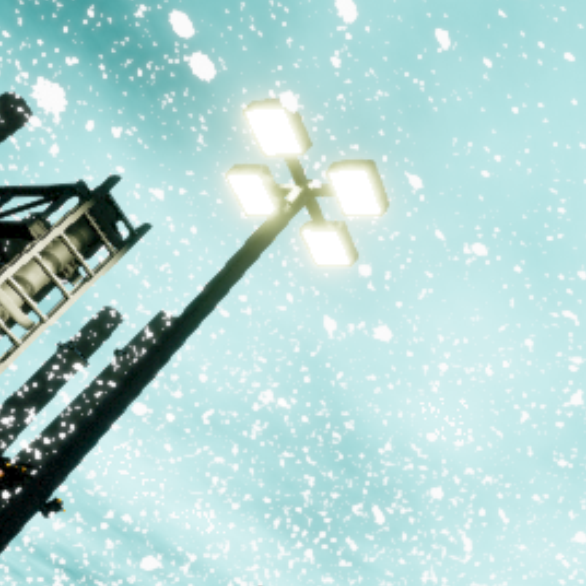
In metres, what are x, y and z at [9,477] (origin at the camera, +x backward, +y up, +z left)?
(-22.61, -5.71, 8.12)

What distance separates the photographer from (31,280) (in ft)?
34.6

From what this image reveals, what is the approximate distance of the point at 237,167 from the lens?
1100 centimetres

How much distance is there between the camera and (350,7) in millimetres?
4283

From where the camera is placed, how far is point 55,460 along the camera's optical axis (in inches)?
296

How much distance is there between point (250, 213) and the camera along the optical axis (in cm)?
1128

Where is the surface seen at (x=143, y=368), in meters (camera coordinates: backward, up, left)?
(-8.26, -0.90, 1.54)

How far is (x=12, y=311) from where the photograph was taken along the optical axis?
33.8ft

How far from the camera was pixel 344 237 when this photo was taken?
34.7ft

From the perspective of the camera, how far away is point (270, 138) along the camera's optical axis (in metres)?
10.1

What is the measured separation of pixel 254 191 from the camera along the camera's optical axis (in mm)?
10906

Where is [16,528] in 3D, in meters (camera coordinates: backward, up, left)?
(-7.12, -2.29, 2.55)
